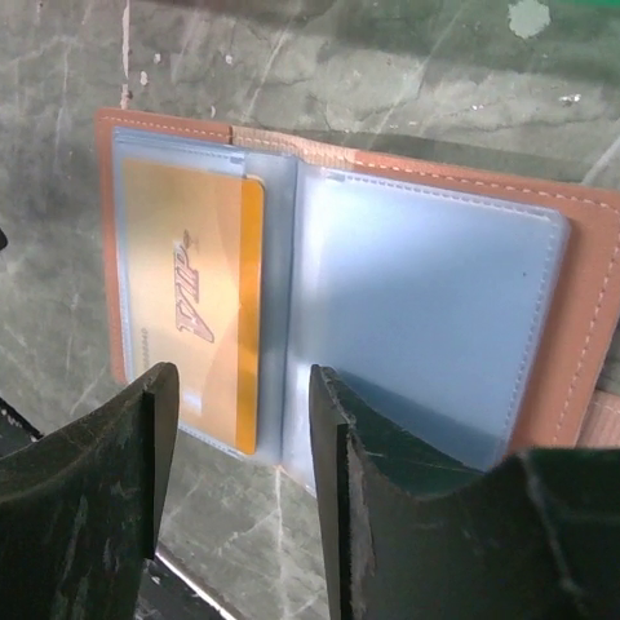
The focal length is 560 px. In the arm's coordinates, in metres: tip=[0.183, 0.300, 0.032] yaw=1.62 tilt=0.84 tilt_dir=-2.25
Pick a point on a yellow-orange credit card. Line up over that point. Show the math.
Yellow-orange credit card: at (191, 222)
Where the gripper would land: (274, 360)
Gap right in the image ≈ -0.028 m
Gap up in the image ≈ 0.036 m
Image right, in the arm's axes = (cos(yaw), sin(yaw)) = (cos(1.62), sin(1.62)) = (-0.049, 0.999)
Image up, in the arm's axes = (-sin(yaw), cos(yaw)) = (-0.999, -0.049)
Move = gap right × image right + gap up × image up = -0.028 × (-0.049, 0.999) + 0.036 × (-0.999, -0.049) = (-0.035, -0.030) m
Target = tip + move = (0.183, 0.300) + (-0.035, -0.030) = (0.148, 0.270) m
Distance to move = √((-0.035)² + (-0.030)²) = 0.046 m
Lined up before the move (within 0.02 m)? 0.046 ≥ 0.02, so no
